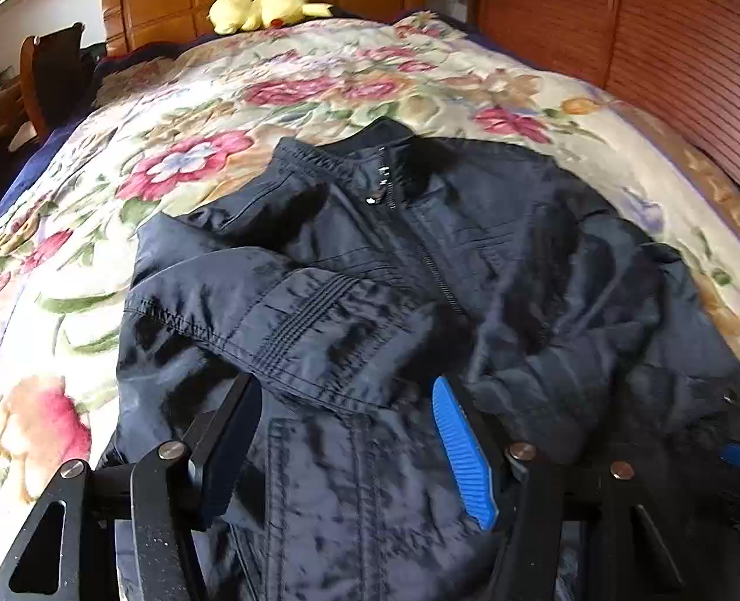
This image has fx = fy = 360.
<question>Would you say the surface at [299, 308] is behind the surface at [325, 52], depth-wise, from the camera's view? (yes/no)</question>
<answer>No</answer>
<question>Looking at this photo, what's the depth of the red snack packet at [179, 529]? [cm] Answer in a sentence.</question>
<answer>I don't see any red snack packet in this image.</answer>
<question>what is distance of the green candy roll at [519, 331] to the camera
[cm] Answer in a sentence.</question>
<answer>There isn't a green candy roll in this view.</answer>
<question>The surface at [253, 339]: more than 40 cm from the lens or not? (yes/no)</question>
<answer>No</answer>
